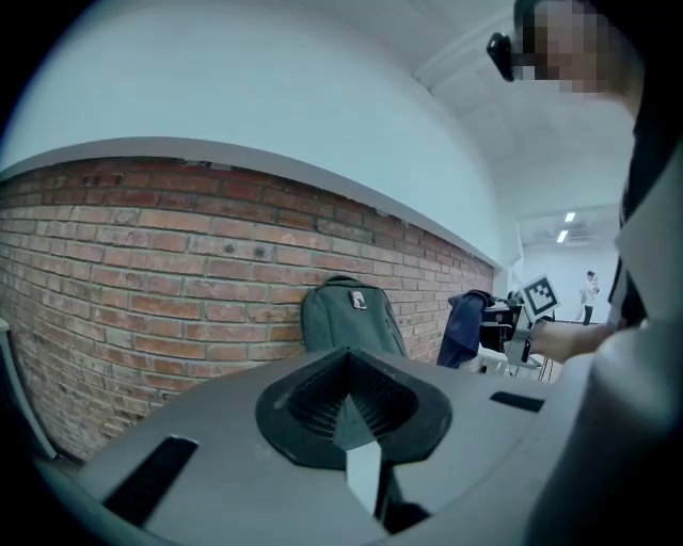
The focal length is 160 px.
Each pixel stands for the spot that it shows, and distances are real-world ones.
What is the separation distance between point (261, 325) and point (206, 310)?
0.159 meters

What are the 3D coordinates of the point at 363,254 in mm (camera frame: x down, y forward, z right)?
(-63, 604, 77)

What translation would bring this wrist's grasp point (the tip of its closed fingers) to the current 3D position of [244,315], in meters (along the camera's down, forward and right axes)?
(0.070, 0.290, -0.281)

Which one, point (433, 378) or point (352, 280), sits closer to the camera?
point (433, 378)

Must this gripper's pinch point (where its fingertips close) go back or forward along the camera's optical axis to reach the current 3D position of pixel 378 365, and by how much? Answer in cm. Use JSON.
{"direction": "back", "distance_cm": 2.8}

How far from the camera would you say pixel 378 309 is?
46.1cm

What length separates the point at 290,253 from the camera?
0.473 meters

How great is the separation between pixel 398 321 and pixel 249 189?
2.511 ft

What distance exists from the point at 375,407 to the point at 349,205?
0.598 metres

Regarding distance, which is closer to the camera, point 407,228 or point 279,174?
point 279,174

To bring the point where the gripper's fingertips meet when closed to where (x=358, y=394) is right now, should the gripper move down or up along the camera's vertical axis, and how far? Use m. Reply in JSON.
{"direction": "down", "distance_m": 0.030}

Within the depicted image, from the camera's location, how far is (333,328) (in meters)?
0.359

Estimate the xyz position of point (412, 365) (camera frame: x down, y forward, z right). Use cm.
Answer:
(5.5, 8.1, 4.0)

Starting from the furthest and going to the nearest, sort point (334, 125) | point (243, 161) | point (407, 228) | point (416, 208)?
point (407, 228) > point (416, 208) > point (334, 125) > point (243, 161)

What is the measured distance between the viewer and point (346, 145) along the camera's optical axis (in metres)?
0.394

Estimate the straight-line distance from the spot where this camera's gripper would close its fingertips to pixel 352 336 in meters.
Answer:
0.268

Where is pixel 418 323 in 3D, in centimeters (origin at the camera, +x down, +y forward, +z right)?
(27.5, 77.0, 39.4)

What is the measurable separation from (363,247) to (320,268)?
190 millimetres

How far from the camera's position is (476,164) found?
3.456ft

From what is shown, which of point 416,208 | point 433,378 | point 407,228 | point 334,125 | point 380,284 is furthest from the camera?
point 407,228

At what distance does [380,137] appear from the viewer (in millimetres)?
454

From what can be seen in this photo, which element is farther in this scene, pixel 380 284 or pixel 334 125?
pixel 380 284

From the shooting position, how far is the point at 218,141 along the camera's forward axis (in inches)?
9.75

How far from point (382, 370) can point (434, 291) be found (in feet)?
3.035

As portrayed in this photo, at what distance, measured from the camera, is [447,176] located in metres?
0.686

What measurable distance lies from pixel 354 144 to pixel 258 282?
493 millimetres

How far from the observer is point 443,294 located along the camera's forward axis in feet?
2.956
